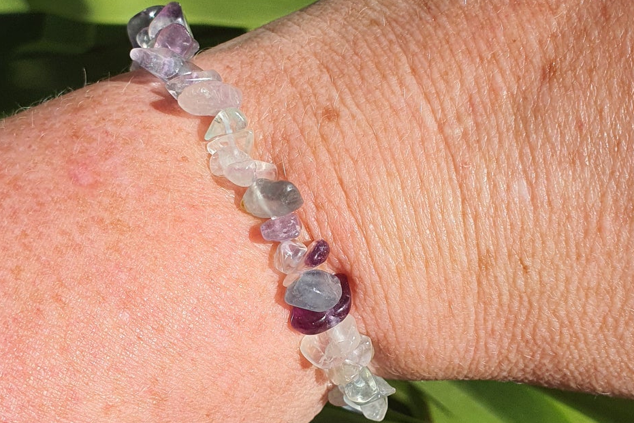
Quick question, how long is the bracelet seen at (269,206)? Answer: Around 0.068 m long.
